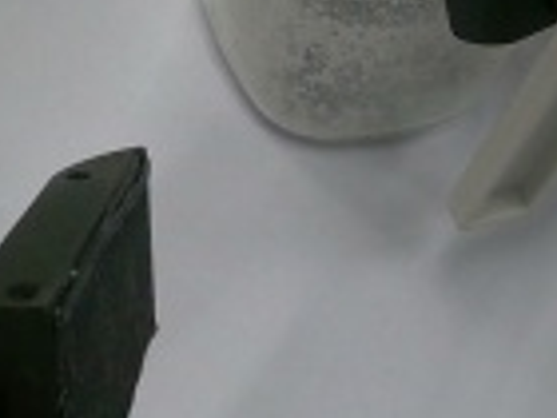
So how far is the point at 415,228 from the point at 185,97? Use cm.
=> 6.6
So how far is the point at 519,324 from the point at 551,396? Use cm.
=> 1.8
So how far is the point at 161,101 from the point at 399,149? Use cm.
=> 6.3
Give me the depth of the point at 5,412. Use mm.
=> 75
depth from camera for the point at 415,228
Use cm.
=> 21.5
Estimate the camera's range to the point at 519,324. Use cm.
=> 20.9
